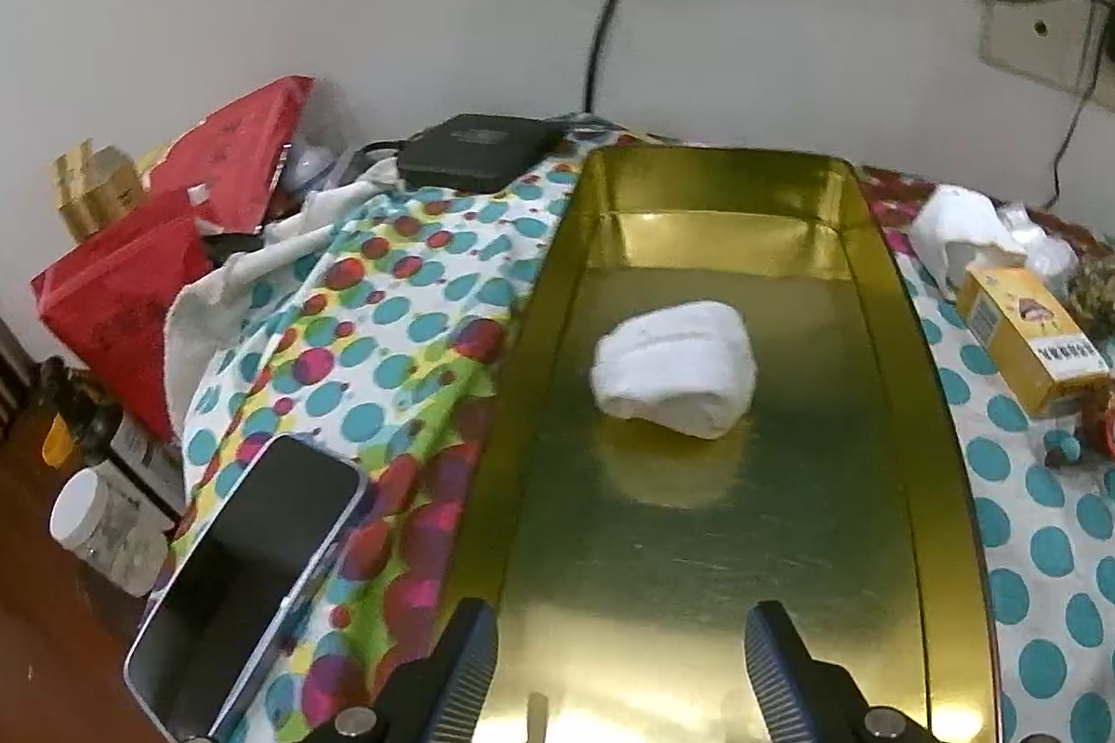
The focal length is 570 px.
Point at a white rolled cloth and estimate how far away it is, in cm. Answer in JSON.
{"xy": [676, 369], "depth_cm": 20.5}
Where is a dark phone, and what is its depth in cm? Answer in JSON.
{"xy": [258, 560], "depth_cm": 20.8}
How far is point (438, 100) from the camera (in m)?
0.433
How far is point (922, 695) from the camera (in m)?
0.166
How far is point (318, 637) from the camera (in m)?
0.186
